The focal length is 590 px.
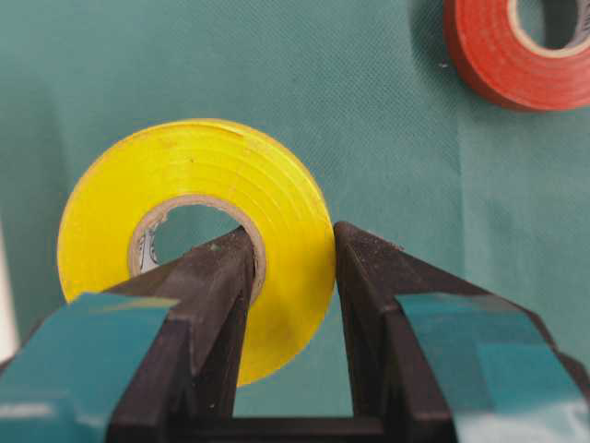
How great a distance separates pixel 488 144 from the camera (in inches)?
9.18

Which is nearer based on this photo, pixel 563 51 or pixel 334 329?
pixel 563 51

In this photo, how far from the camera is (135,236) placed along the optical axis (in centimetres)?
14.3

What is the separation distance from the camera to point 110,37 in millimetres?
231

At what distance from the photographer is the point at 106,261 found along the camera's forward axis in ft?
0.47

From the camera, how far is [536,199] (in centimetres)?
23.6

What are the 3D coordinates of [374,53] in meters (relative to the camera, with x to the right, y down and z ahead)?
(0.035, -0.064, 0.230)

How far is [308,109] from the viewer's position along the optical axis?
23.3cm

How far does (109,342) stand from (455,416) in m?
0.04

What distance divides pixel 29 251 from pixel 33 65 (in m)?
0.08

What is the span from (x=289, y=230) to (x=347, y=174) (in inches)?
3.85

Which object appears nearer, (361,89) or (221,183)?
(221,183)

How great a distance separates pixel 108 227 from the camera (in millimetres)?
143

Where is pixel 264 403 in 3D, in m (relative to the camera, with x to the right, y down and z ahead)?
(-0.009, 0.079, 0.249)

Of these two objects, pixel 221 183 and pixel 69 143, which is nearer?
pixel 221 183

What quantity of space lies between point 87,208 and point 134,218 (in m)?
0.01

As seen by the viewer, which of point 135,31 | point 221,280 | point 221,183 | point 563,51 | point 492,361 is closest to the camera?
point 492,361

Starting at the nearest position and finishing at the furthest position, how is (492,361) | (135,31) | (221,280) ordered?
(492,361) < (221,280) < (135,31)

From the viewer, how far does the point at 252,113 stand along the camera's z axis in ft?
0.77

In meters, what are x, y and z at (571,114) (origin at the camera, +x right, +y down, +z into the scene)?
(0.113, -0.040, 0.231)

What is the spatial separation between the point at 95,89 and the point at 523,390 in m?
0.21

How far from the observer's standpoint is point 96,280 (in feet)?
0.48
